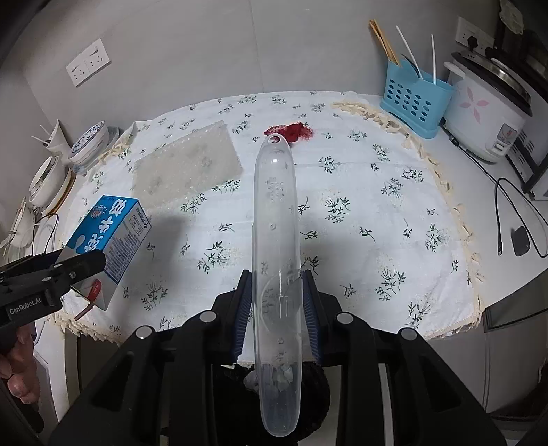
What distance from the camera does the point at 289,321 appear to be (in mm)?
119

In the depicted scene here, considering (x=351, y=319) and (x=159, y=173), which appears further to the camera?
(x=159, y=173)

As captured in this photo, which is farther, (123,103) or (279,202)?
(123,103)

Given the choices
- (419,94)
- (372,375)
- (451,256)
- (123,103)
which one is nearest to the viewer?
(372,375)

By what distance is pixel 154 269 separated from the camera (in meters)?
0.274

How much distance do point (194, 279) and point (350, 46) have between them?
1.861 ft

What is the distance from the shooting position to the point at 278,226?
13.5cm

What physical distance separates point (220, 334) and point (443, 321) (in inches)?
10.97

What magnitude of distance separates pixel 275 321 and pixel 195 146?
1.233 feet

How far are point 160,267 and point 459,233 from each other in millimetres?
461

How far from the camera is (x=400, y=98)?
36.5 centimetres

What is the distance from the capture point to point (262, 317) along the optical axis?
0.397ft

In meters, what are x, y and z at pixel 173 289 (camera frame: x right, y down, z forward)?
(-0.136, 0.089, 0.256)

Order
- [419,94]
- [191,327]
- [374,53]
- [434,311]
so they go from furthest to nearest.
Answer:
[374,53] → [419,94] → [434,311] → [191,327]

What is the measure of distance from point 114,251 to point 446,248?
1.326ft

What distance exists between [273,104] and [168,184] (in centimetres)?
30.3

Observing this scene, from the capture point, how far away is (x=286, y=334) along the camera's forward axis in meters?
0.117

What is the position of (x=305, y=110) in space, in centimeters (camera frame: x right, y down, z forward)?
(6.9, -25.0, 42.7)

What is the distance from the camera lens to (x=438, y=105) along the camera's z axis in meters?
0.288

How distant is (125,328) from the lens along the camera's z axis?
8.98 inches

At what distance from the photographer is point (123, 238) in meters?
0.165

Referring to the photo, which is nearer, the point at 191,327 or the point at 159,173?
the point at 191,327

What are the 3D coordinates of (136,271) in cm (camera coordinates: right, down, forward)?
(-21.1, 7.4, 27.4)
